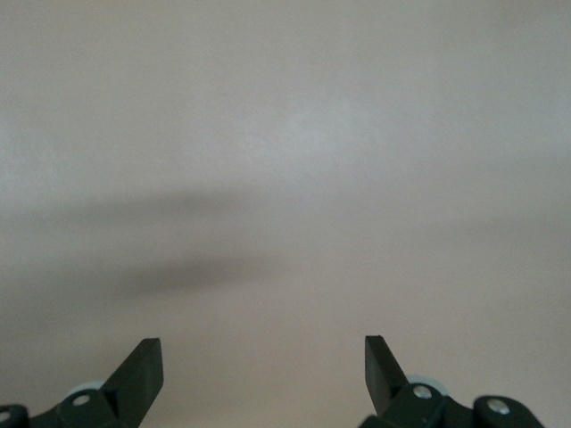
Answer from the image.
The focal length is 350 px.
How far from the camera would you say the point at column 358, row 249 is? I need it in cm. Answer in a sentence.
From where the picture was taken, the point at column 358, row 249 is about 47.7 centimeters away.

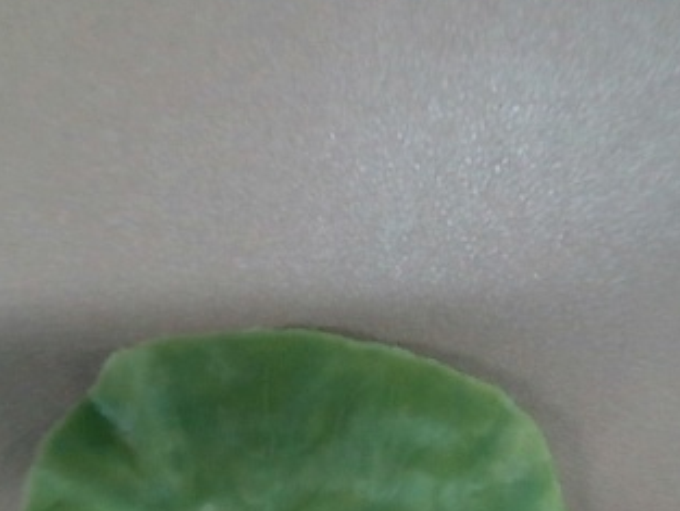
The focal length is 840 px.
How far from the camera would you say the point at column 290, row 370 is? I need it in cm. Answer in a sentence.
From where the picture was taken, the point at column 290, row 370 is about 14.0 centimeters away.

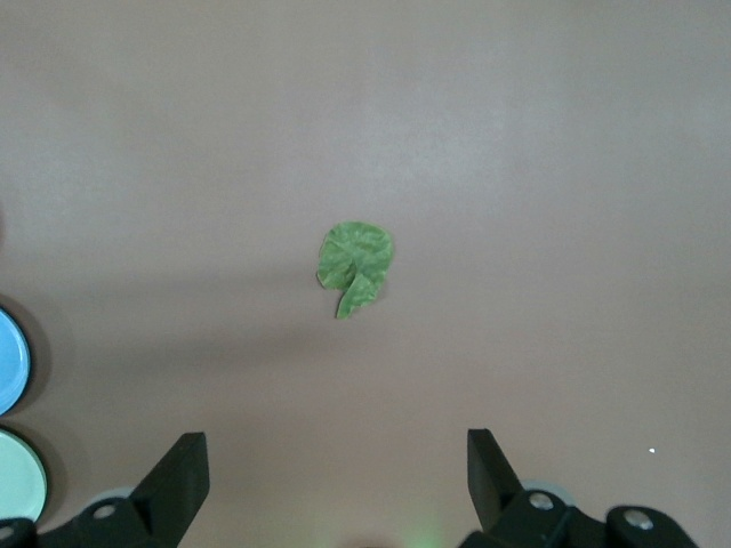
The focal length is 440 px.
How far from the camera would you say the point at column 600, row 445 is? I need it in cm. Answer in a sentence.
From where the picture was taken, the point at column 600, row 445 is about 69.1 centimeters away.

